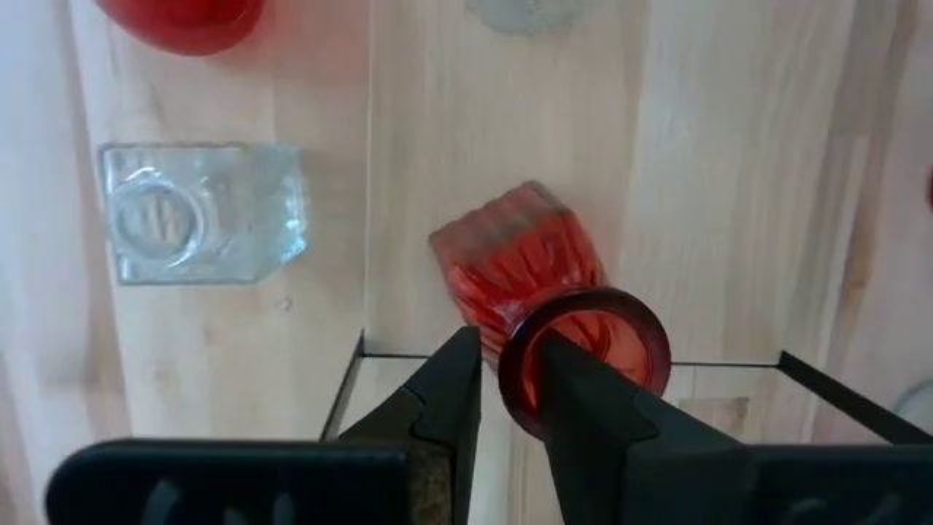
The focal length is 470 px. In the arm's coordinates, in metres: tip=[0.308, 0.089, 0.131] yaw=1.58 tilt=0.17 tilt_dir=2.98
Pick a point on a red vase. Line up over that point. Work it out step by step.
Red vase: pixel (513, 250)
Going straight down, the gripper lands at: (513, 349)
Error right in the picture ~ 0.004 m
Error up in the picture ~ 0.019 m
Picture right, in the arm's axes = (cos(yaw), sin(yaw)) = (cos(1.58), sin(1.58)) = (-0.009, 1.000)
Picture up, in the arm's axes = (-sin(yaw), cos(yaw)) = (-1.000, -0.009)
Move = error right * picture right + error up * picture up = 0.004 * (-0.009, 1.000) + 0.019 * (-1.000, -0.009) = (-0.019, 0.004) m
New position = tip + move = (0.308, 0.089) + (-0.019, 0.004) = (0.289, 0.093) m
Length of the move = sqrt((-0.019)**2 + 0.004**2) = 0.019 m
Lined up before the move (within 0.02 m)? 0.019 < 0.02, so yes
